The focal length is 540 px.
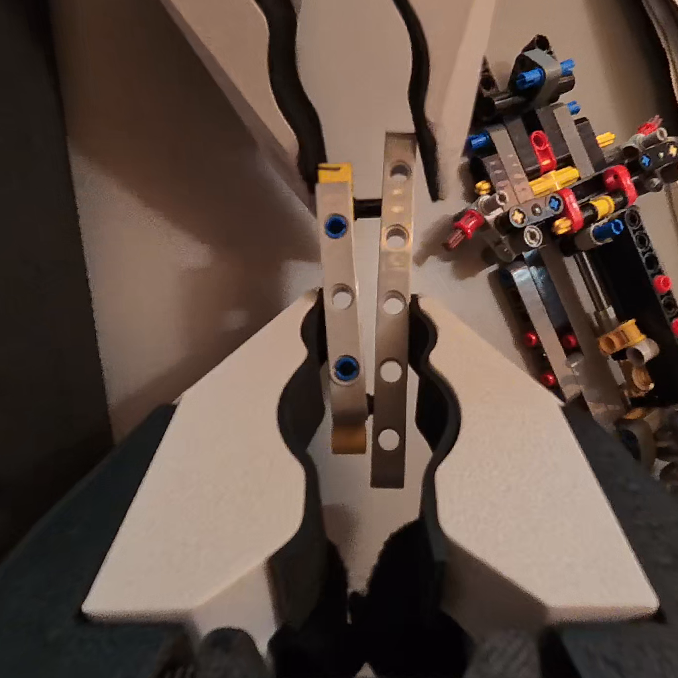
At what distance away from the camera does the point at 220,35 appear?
0.120m

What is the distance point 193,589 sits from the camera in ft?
0.217

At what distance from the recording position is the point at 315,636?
0.495ft

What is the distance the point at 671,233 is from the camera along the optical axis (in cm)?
23.5

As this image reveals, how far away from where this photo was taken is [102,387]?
13.6cm

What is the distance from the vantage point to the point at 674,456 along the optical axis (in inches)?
7.40

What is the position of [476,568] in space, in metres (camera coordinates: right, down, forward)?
(0.017, 0.029, 0.066)

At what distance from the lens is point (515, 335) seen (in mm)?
194

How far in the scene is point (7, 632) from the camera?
0.063 meters

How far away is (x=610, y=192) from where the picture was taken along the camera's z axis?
0.635ft

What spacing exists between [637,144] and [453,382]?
164mm

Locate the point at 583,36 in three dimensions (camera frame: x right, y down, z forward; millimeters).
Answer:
(107, -130, 231)

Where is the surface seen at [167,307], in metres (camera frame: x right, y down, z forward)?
(-0.046, -0.008, 0.152)
